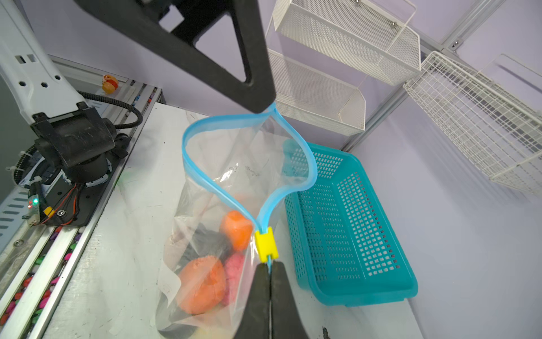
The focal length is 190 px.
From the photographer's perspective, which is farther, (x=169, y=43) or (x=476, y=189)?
(x=476, y=189)

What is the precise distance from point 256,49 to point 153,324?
1.260 ft

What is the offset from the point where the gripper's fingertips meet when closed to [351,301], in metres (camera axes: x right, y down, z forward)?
(0.142, 0.167, 0.225)

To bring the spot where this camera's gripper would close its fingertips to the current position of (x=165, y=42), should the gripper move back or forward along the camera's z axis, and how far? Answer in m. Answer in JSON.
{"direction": "back", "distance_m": 0.020}

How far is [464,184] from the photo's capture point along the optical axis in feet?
1.480

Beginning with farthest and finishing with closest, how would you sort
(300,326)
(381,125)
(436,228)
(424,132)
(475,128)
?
(381,125) → (424,132) → (436,228) → (475,128) → (300,326)

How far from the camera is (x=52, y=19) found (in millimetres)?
456

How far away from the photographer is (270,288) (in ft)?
0.253

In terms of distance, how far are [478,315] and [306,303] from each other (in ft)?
1.172

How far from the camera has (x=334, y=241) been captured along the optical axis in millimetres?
502

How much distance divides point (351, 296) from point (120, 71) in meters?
0.767

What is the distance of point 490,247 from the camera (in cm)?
39.4

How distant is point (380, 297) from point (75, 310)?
483 millimetres

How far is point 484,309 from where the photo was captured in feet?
1.265

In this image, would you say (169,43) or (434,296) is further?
(434,296)

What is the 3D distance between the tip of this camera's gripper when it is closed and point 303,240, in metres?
0.279

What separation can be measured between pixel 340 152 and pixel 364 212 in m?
0.172

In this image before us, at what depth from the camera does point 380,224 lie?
47.5 centimetres

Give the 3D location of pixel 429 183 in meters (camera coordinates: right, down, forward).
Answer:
(0.443, 0.051, 0.519)

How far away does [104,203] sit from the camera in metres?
0.356

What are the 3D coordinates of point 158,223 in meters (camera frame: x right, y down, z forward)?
(-0.214, 0.109, 0.372)

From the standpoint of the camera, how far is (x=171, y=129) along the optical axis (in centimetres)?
51.5

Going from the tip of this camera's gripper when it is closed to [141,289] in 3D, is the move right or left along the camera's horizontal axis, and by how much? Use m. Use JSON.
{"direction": "left", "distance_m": 0.204}

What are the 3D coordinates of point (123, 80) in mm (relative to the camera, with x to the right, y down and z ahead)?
(-420, -228, 553)

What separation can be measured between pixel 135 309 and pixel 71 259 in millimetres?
125

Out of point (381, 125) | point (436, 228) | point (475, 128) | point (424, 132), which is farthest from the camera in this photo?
point (381, 125)

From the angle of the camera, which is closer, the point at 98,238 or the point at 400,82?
the point at 98,238
